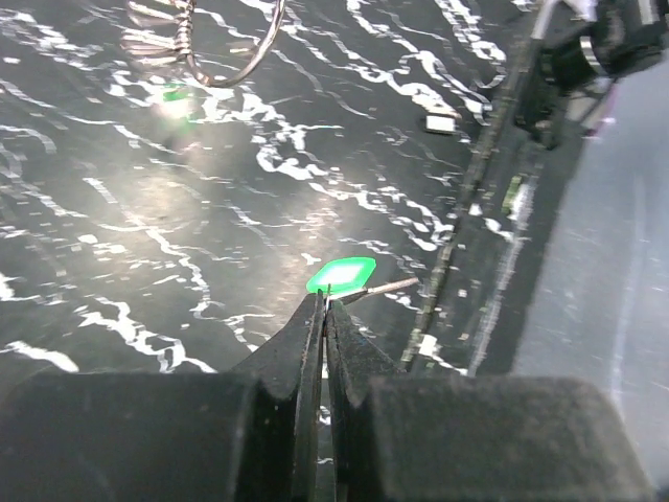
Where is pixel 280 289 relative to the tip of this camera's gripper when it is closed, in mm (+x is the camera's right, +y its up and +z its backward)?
(-40, -13, -222)

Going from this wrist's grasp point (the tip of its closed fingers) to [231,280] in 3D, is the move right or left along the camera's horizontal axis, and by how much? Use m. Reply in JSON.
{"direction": "left", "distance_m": 0.081}

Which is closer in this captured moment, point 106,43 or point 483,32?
point 106,43

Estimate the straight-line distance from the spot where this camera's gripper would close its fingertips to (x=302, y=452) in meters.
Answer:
0.09

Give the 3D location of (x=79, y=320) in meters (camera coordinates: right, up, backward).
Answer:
(-0.190, -0.051, -0.313)

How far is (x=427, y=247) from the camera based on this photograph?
430mm

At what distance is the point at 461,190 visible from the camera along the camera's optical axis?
453 mm

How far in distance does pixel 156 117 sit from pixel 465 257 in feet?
1.10

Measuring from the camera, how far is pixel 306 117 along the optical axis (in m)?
0.39

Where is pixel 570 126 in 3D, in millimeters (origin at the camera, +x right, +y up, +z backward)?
(314, 165, -525)

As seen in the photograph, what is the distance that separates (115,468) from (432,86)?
0.48 m

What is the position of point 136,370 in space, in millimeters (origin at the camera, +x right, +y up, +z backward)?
(-151, -93, -324)

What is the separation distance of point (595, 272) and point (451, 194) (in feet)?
0.78

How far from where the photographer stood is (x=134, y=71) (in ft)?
1.12

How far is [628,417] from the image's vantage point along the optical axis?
1.710 ft

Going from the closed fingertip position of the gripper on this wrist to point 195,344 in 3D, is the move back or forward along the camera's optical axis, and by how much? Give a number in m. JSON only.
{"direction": "forward", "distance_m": 0.192}

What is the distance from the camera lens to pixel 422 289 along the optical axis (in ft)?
1.39

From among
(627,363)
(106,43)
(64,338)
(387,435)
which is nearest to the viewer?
(387,435)

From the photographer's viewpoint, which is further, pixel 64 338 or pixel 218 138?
pixel 218 138

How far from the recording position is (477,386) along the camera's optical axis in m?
0.03

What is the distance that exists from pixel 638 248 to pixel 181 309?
0.59m

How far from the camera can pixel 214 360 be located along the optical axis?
346 millimetres

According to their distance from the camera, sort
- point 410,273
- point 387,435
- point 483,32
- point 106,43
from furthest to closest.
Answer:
point 483,32 > point 410,273 > point 106,43 > point 387,435

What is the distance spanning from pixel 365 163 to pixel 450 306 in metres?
0.18

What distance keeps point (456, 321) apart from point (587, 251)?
0.22m

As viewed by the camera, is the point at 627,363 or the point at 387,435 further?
the point at 627,363

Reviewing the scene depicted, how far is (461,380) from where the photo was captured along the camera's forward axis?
1.34 inches
